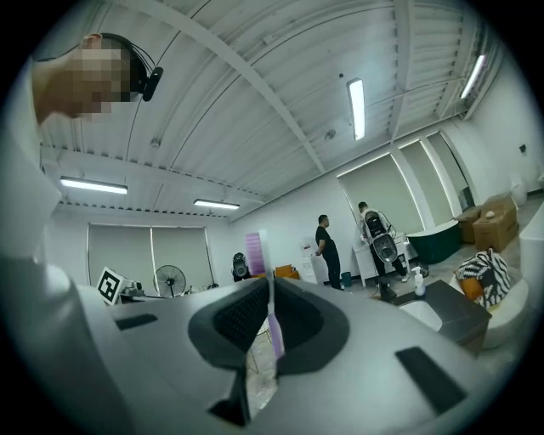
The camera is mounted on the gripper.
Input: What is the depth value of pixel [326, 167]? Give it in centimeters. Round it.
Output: around 286 centimeters
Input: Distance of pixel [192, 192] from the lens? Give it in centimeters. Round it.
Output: around 253 centimeters
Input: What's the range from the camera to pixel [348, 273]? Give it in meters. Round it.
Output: around 2.35 meters
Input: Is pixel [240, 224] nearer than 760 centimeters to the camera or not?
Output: yes
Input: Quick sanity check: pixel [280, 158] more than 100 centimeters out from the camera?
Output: yes
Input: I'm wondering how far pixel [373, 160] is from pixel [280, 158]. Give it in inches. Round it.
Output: around 92 inches
